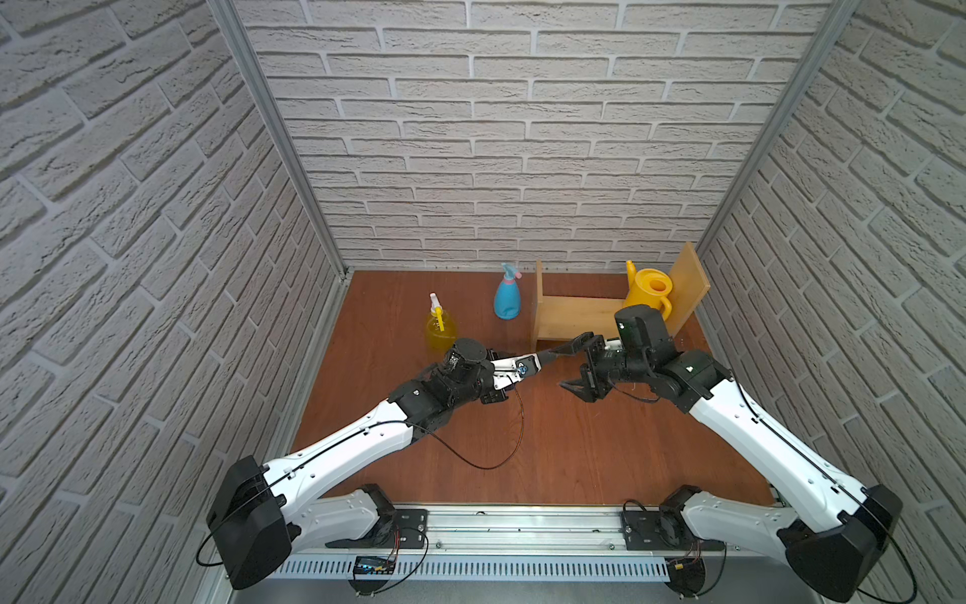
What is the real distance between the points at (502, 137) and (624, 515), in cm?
91.5
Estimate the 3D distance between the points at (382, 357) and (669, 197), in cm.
94.6
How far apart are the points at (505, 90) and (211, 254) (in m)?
0.70
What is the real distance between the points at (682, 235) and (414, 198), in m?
0.84
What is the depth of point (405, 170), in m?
0.99
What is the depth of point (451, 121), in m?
0.89
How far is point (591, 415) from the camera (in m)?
0.92
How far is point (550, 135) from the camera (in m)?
0.91
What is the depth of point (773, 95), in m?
0.84
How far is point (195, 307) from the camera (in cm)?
65.9
